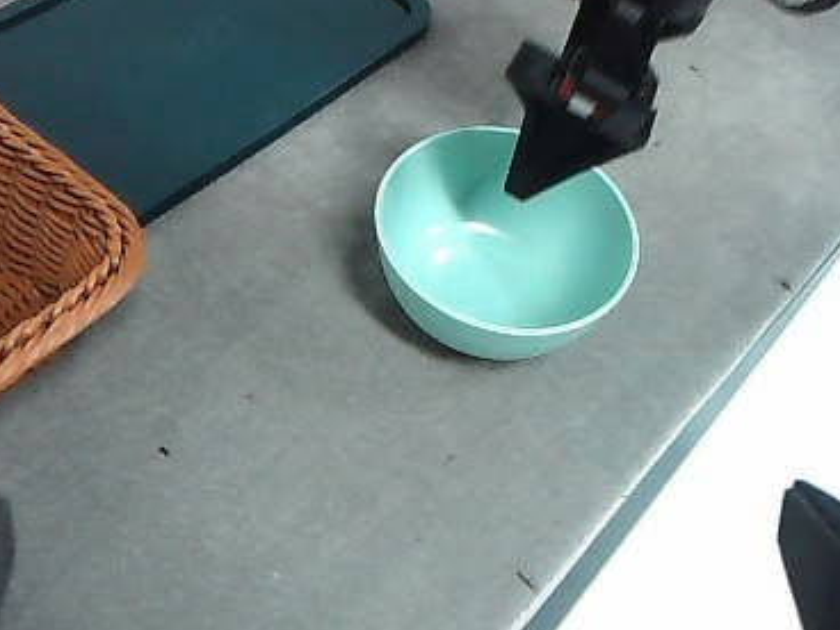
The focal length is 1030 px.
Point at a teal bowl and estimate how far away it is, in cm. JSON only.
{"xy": [498, 275], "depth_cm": 50.5}
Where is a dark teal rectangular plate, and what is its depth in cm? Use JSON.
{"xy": [197, 42], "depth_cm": 58.0}
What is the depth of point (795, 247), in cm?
54.9
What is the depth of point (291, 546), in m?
0.416
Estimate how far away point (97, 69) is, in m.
0.556
